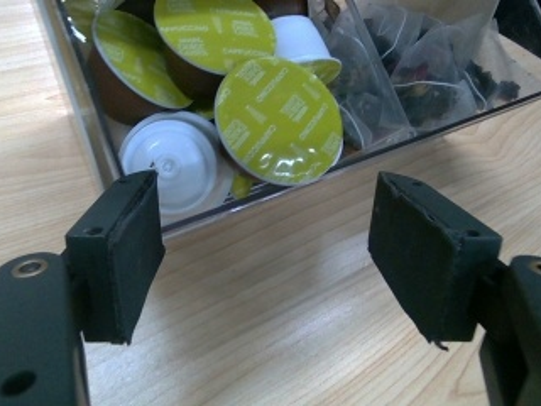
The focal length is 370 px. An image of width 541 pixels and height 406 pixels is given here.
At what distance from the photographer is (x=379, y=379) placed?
0.583 ft

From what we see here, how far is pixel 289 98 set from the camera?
145mm

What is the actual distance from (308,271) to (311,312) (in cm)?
2.3

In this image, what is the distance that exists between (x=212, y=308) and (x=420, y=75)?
165 millimetres

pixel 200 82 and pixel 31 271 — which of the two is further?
pixel 200 82

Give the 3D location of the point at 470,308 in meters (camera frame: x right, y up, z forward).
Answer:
(0.034, -0.018, 0.065)

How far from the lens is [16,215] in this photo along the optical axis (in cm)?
19.5

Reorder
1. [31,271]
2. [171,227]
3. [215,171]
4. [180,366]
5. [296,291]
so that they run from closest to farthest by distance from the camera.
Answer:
[31,271]
[171,227]
[215,171]
[180,366]
[296,291]

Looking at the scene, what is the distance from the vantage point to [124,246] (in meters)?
0.072

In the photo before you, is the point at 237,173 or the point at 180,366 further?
the point at 180,366

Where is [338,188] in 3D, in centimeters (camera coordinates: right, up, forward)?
(4.5, 1.0, 25.0)

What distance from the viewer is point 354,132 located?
0.200 metres

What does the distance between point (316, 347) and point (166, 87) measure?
0.466 ft

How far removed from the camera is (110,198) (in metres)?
0.080

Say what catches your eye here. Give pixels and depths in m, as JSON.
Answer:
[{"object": "white capsule", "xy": [174, 164], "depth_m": 0.137}]

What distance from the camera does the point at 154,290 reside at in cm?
18.4

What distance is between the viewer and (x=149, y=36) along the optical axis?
0.542 ft

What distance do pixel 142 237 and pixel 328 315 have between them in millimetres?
136
